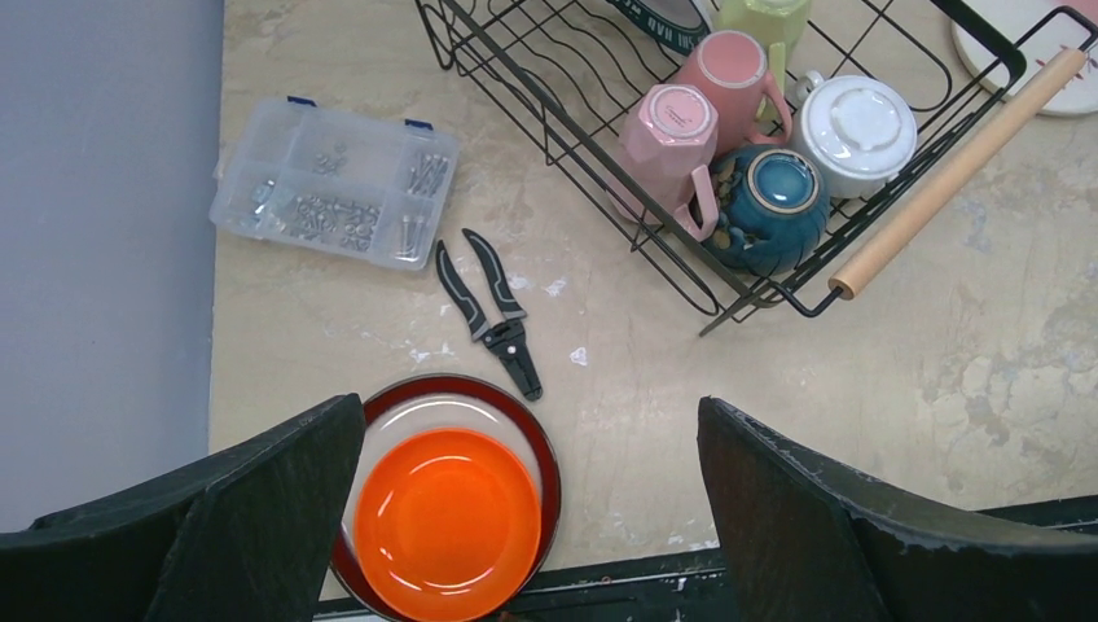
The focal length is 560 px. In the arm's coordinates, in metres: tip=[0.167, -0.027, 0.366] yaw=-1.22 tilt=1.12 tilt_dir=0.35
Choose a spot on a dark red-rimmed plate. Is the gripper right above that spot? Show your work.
Dark red-rimmed plate: pixel (409, 389)
Where the gripper would land: (542, 452)
Offset right in the picture ≈ -0.117 m
Offset up in the picture ≈ 0.052 m
Picture right, in the arm's axes = (cos(yaw), sin(yaw)) = (cos(-1.22), sin(-1.22)) = (0.344, -0.939)
Picture up, in the arm's axes = (-sin(yaw), cos(yaw)) = (0.939, 0.344)
Move = offset right * picture right + offset up * picture up = -0.117 * (0.344, -0.939) + 0.052 * (0.939, 0.344) = (0.009, 0.128) m
Goal = tip + move = (0.167, -0.027) + (0.009, 0.128) = (0.176, 0.101) m
Distance to move = sqrt(0.009^2 + 0.128^2) = 0.128 m
Lined up (within 0.02 m)? 0.128 >= 0.02, so no
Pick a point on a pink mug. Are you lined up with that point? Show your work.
Pink mug: pixel (725, 70)
Where the gripper would land: (542, 452)
Offset right in the picture ≈ 0.145 m
Offset up in the picture ≈ 0.298 m
Picture right, in the arm's axes = (cos(yaw), sin(yaw)) = (cos(-1.22), sin(-1.22)) = (0.344, -0.939)
Picture up, in the arm's axes = (-sin(yaw), cos(yaw)) = (0.939, 0.344)
Move = offset right * picture right + offset up * picture up = 0.145 * (0.344, -0.939) + 0.298 * (0.939, 0.344) = (0.330, -0.034) m
Goal = tip + move = (0.167, -0.027) + (0.330, -0.034) = (0.497, -0.061) m
Distance to move = sqrt(0.330^2 + (-0.034)^2) = 0.332 m
Lined up (within 0.02 m)? 0.332 >= 0.02, so no
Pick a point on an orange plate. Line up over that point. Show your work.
Orange plate: pixel (447, 515)
Where the gripper would land: (542, 452)
Offset right in the picture ≈ -0.079 m
Offset up in the picture ≈ -0.052 m
Picture right, in the arm's axes = (cos(yaw), sin(yaw)) = (cos(-1.22), sin(-1.22)) = (0.344, -0.939)
Picture up, in the arm's axes = (-sin(yaw), cos(yaw)) = (0.939, 0.344)
Move = offset right * picture right + offset up * picture up = -0.079 * (0.344, -0.939) + (-0.052) * (0.939, 0.344) = (-0.076, 0.056) m
Goal = tip + move = (0.167, -0.027) + (-0.076, 0.056) = (0.091, 0.029) m
Distance to move = sqrt((-0.076)^2 + 0.056^2) = 0.094 m
Lined up before the move (within 0.02 m)? 0.094 >= 0.02, so no
